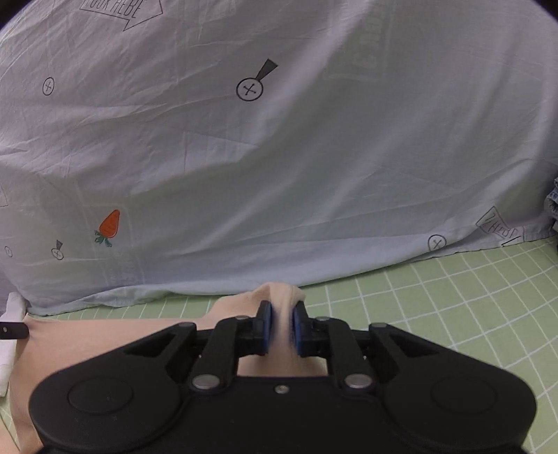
camera range to the surface at (150, 111) (inches): 10
camera range to the surface at (468, 115) (inches): 9
camera range to the surface at (413, 364) (inches): 2
camera range to the surface at (398, 129) (inches): 10
camera range to the surface at (297, 33) (inches): 8
